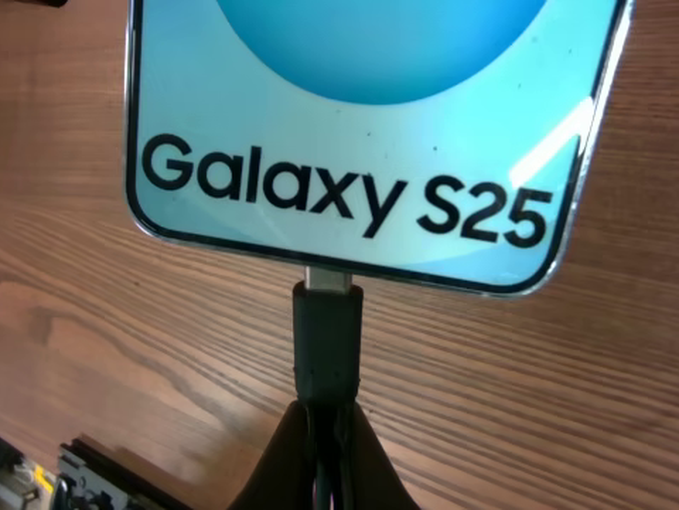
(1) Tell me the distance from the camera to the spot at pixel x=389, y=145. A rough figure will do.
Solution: The z-distance from the camera to the spot at pixel x=389, y=145 is 6 centimeters.
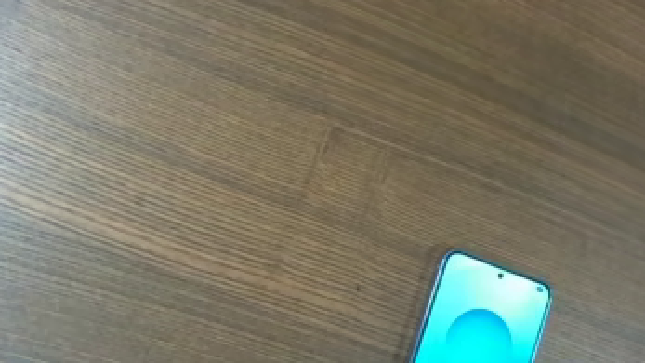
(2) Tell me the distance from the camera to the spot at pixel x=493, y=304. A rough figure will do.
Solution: The z-distance from the camera to the spot at pixel x=493, y=304 is 33 centimeters.
